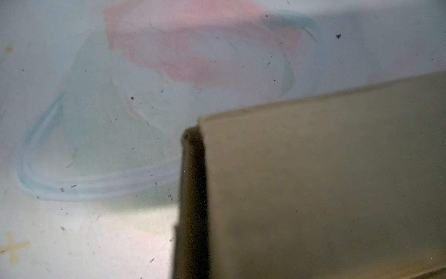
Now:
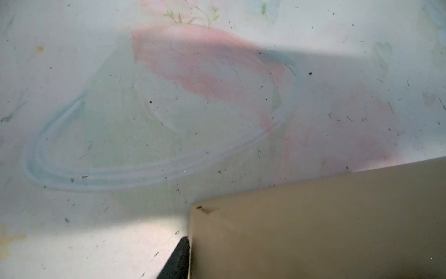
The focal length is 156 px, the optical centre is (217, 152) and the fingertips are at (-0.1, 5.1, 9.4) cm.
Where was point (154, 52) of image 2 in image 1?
[132, 34]
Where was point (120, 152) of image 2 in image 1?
[105, 158]
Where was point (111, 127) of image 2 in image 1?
[93, 131]
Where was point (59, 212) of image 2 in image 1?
[54, 221]
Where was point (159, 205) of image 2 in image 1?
[151, 212]
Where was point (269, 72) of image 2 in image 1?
[280, 42]
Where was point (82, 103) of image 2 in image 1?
[60, 106]
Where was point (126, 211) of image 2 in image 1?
[118, 219]
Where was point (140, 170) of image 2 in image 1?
[128, 177]
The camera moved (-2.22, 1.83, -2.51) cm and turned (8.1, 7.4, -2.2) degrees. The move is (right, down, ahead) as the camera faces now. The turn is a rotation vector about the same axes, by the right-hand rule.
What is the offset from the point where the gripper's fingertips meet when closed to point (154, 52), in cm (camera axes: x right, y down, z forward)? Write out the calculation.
Match in image 1: (132, 34)
Lens distortion: small
With the camera's turn undone = (132, 34) rotated by (-8.1, -7.4, 2.2) degrees = (118, 55)
Shift in x = 118 - 154 = -36 px
Pixels from centre = 118 - 217 = -99 px
Depth = (focal length * move right - pixels from centre * move ahead) / shift = (156 * (-2.22) - (-99) * (-2.51)) / (-36) = (-346.32 - 248.49) / (-36) = -594.81 / (-36) = 16.5 cm
Right of the camera: about -6.6 cm
Down from the camera: about -9.9 cm
From the fingertips = (right, down, depth) - fingertips = (-6.6, -9.9, 16.5) - (-0.1, 5.1, 9.4) = (-6.5, -15.0, 7.1) cm
Between the fingers? no
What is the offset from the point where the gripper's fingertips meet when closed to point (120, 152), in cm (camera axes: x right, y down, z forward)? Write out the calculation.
Match in image 1: (105, 158)
Lens distortion: small
With the camera's turn undone = (105, 158) rotated by (-8.1, -7.4, 2.2) degrees = (68, 177)
Shift in x = 68 - 120 = -52 px
Pixels from centre = 68 - 217 = -149 px
Depth = (focal length * move right - pixels from centre * move ahead) / shift = (156 * (-2.22) - (-149) * (-2.51)) / (-52) = (-346.32 - 373.99) / (-52) = -720.31 / (-52) = 13.9 cm
Right of the camera = (x - centre x) * depth / focal length = (120 - 217) * 13.9 / 156 = -8.6 cm
Down from the camera = (y - centre y) * depth / focal length = (152 - 152) * 13.9 / 156 = 0.0 cm
From the fingertips = (right, down, depth) - fingertips = (-8.6, 0.0, 13.9) - (-0.1, 5.1, 9.4) = (-8.5, -5.1, 4.5) cm
Between the fingers? no
